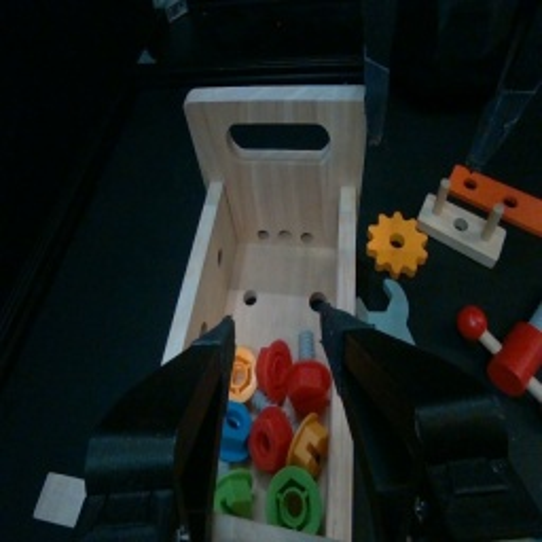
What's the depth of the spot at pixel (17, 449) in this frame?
About 27.2cm.
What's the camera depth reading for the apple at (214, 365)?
Not in view.
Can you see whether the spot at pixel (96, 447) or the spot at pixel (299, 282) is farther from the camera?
The spot at pixel (299, 282).
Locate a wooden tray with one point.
(208, 214)
